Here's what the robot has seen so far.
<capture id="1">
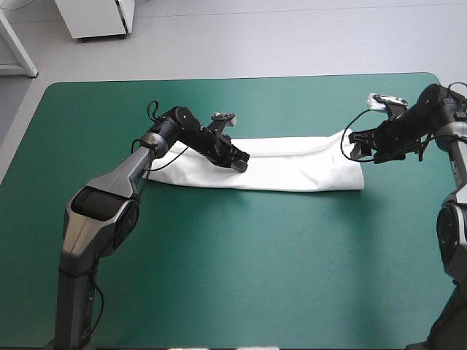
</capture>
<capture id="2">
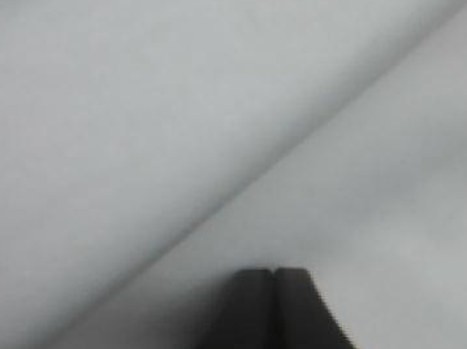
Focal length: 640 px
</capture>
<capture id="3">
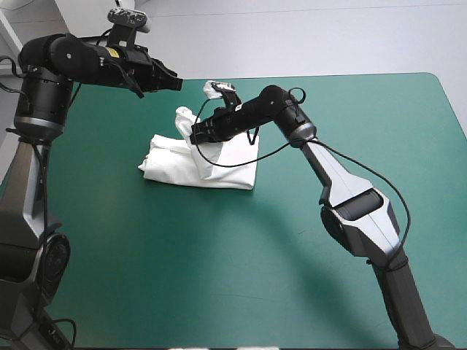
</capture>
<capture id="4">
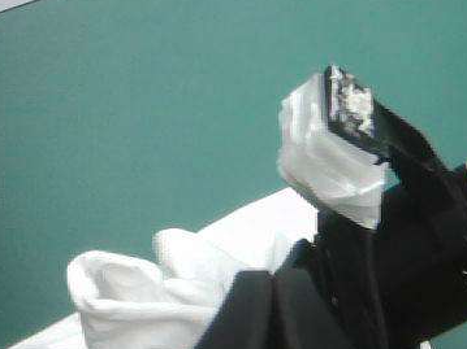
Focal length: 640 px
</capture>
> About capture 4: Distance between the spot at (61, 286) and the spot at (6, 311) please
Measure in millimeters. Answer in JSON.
{"estimate_mm": 34}
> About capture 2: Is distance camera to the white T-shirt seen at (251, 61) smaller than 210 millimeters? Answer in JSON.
{"estimate": true}
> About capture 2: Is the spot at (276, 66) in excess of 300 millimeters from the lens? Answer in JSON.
{"estimate": false}
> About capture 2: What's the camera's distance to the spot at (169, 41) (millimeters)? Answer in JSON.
{"estimate_mm": 104}
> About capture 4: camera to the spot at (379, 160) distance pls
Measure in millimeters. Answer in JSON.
{"estimate_mm": 230}
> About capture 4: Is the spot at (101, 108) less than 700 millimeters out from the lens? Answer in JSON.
{"estimate": true}
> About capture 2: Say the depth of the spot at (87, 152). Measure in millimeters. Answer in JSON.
{"estimate_mm": 96}
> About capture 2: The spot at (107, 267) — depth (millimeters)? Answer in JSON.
{"estimate_mm": 100}
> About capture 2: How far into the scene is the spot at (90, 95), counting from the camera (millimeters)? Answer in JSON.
{"estimate_mm": 97}
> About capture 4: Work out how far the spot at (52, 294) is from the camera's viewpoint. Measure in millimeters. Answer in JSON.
{"estimate_mm": 421}
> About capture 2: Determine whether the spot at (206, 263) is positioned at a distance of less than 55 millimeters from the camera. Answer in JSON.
{"estimate": false}
